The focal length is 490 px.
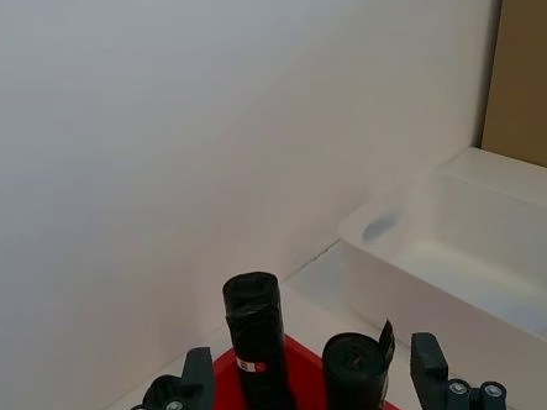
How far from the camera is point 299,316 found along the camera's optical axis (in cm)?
60.1

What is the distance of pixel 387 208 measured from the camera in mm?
610

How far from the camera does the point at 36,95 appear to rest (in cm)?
36.7

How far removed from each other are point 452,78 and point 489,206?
27.3 cm

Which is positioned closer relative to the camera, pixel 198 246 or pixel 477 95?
pixel 198 246

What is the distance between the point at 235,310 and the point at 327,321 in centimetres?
21.9

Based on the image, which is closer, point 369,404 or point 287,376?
point 369,404

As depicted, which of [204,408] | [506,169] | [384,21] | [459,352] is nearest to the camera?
[204,408]

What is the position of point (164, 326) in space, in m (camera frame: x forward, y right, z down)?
(0.535, -0.118, 0.132)

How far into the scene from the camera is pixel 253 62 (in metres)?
0.494

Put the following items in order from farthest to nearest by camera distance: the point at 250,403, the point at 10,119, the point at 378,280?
the point at 378,280 > the point at 250,403 > the point at 10,119

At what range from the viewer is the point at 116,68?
1.317 ft

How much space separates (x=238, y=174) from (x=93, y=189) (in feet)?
0.531

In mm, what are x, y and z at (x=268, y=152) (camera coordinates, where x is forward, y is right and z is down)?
(554, -5, -60)

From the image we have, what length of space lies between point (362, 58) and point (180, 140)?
273 millimetres

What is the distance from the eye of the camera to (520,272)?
1.972ft

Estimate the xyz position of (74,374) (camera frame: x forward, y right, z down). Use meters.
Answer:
(0.474, -0.190, 0.163)

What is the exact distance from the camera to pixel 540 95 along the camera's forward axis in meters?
0.768

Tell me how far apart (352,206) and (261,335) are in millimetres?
340

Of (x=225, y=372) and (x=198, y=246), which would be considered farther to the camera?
(x=198, y=246)

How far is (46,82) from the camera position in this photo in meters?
0.369

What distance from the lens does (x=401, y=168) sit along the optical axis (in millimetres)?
767

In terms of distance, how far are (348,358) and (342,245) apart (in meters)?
0.220
